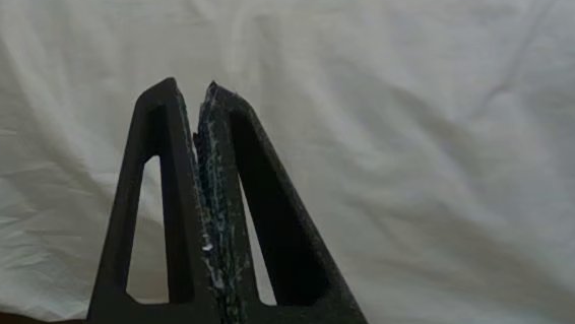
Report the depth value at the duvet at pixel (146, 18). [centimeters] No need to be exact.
55 cm
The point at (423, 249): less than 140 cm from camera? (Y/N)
Y
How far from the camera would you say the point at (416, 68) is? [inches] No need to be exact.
23 in
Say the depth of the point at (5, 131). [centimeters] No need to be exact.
57 cm
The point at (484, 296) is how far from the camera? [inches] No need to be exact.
27 in
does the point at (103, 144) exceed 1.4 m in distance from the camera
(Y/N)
N
